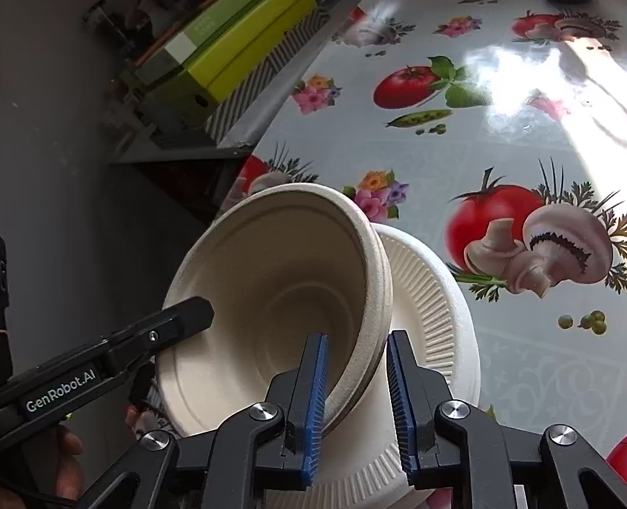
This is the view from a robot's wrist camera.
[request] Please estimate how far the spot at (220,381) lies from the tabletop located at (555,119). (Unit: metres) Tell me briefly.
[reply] Around 0.276 m, point to point.
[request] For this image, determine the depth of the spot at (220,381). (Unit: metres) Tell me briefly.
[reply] It's about 0.179 m away.
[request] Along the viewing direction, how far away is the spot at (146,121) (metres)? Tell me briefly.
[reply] 0.810 m.
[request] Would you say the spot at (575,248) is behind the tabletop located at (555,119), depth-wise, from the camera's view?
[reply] No
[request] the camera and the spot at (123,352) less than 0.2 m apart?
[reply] Yes
